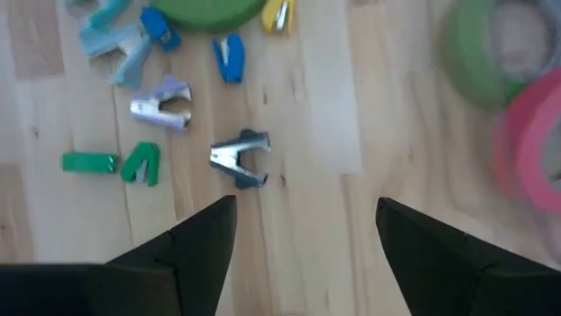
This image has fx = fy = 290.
Say whether the grey stapler remover near (x=227, y=155) is located less than 30 cm from the camera that shot this. Answer yes or no. Answer: Yes
how far away is the spot at (x=281, y=142) from the camera in this shot Answer: 25.9 cm
Give me the depth of the spot at (x=299, y=221). Answer: 26.1 cm
Depth of the spot at (x=48, y=202) from the viewer? Answer: 26.3 cm
Estimate depth: the spot at (x=335, y=225). Answer: 26.1 cm
